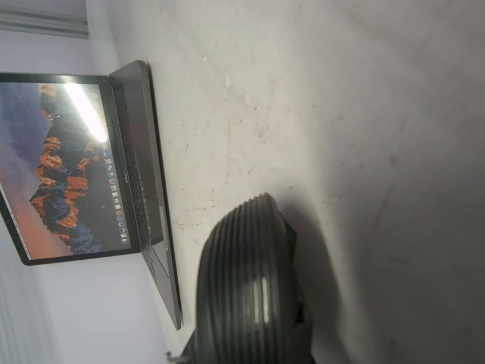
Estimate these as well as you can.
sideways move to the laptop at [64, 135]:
Left 295 millimeters.
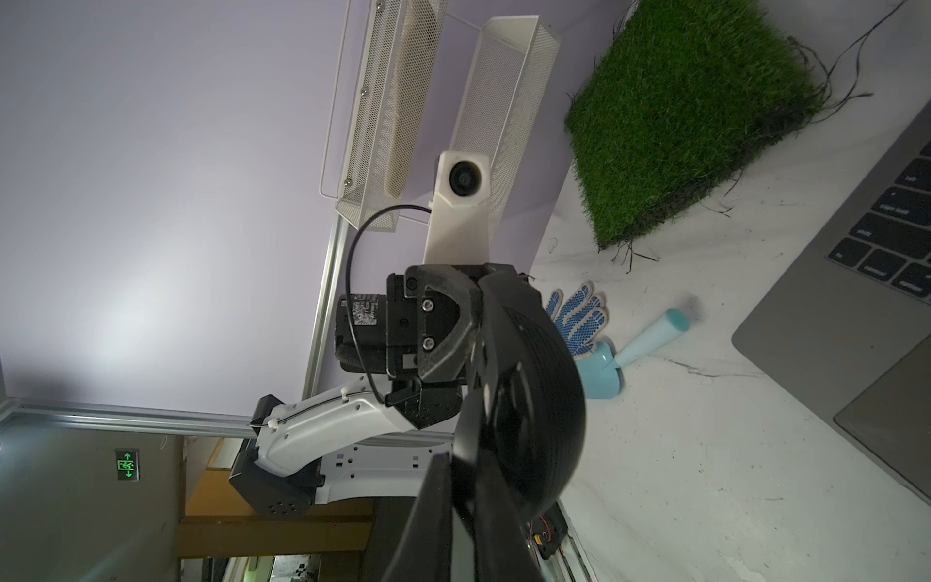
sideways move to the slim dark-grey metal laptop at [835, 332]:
Right 278 millimeters.
